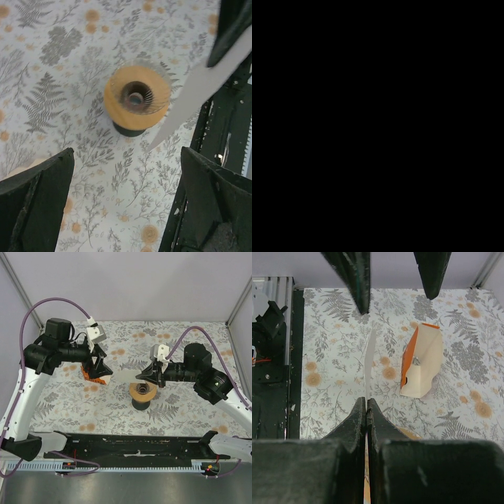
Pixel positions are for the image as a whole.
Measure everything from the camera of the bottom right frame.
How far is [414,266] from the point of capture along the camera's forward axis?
29.51 inches

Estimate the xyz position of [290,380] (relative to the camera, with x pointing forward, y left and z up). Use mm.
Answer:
(520, 226, -6)

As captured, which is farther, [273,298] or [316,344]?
[273,298]

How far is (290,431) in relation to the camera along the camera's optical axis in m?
0.456

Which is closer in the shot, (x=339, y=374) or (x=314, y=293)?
(x=339, y=374)

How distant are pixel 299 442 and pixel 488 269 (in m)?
0.972

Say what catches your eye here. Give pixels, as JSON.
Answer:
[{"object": "filter", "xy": [369, 359]}]

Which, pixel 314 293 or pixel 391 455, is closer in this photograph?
pixel 391 455

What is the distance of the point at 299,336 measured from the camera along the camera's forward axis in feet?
1.931

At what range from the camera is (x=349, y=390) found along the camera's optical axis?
52.4 centimetres

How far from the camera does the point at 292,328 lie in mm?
601

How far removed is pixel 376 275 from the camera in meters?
0.755

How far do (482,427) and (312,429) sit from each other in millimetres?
418

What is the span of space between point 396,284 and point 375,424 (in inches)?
31.91

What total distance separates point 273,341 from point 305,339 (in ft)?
0.356

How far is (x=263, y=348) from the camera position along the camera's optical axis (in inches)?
18.74

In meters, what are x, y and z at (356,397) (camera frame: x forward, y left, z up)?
(0.517, 0.054, -0.050)

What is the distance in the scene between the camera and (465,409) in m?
0.545
